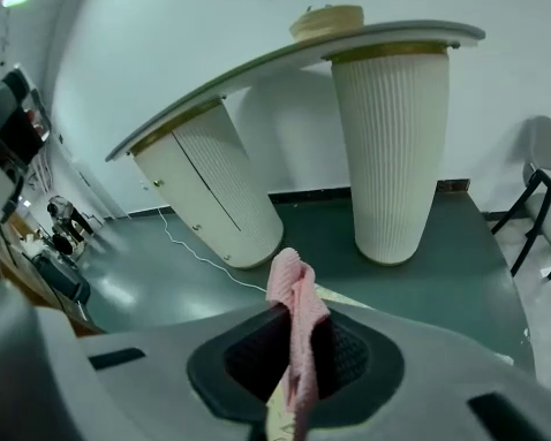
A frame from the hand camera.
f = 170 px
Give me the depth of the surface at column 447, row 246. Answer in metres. 0.539
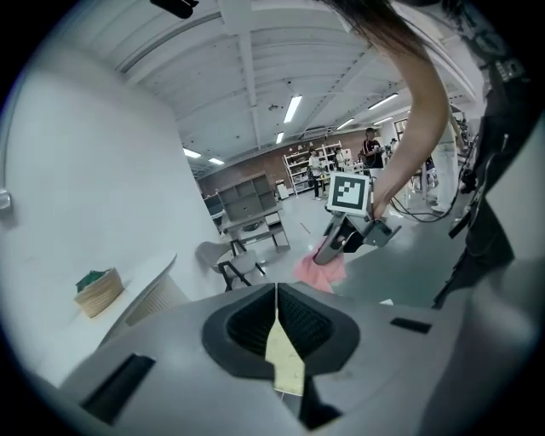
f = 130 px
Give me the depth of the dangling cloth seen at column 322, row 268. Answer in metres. 0.260
